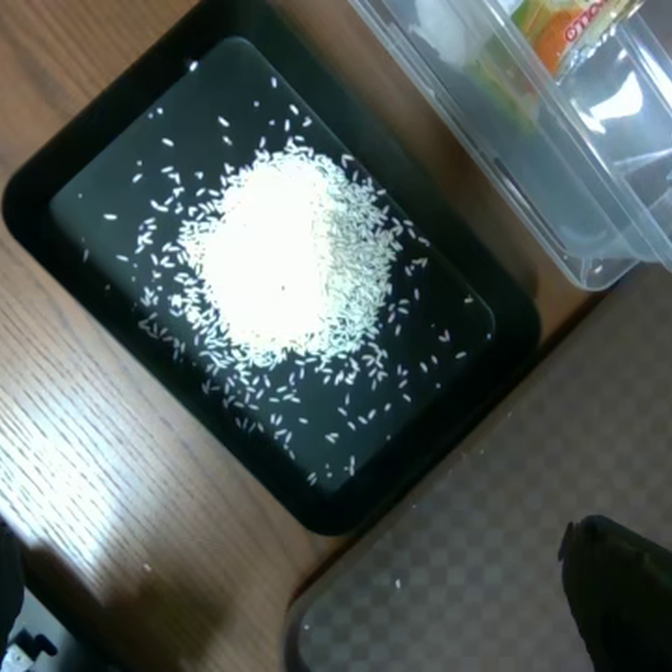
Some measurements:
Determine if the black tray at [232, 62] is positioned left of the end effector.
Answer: Yes.
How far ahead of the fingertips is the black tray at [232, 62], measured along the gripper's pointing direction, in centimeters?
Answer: 33 cm.
